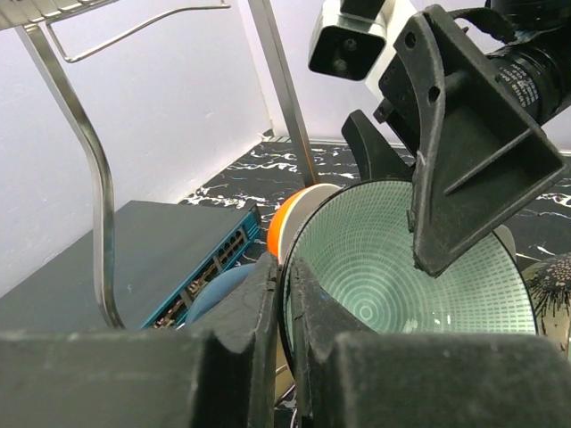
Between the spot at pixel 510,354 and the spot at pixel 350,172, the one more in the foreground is the spot at pixel 510,354.
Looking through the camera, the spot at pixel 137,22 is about 68.6 centimetres away.
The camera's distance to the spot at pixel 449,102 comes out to 17.5 centimetres.
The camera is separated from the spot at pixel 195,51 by 78.1 centimetres.
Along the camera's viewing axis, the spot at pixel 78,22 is 61.8 centimetres out.
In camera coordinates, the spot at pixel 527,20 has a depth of 21.6 centimetres.
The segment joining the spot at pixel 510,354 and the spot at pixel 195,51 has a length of 84.6 centimetres.
